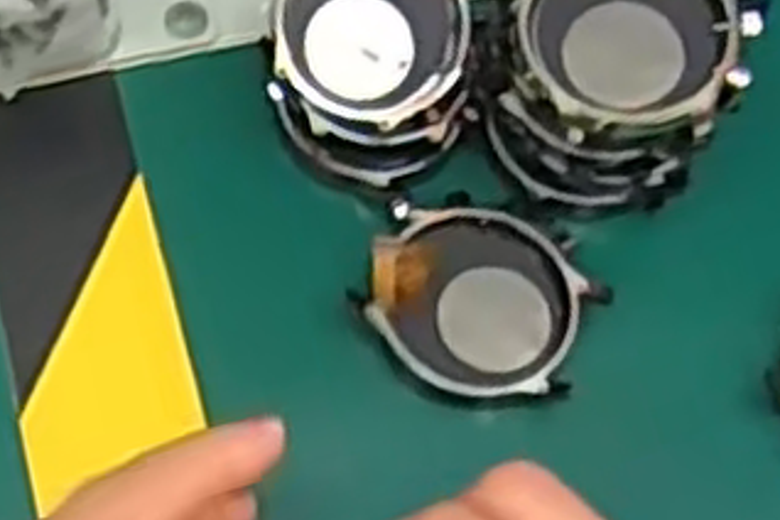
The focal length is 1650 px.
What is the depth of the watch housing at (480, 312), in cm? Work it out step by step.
Endpoints: (372, 244), (577, 338)
Real size ≈ 4.9 cm
Apparent size = √((577 − 372)² + (338 − 244)²) = 226 px
Distance = focal length × real size / apparent size = 1650 × 4.9 / 226 = 35.8 cm
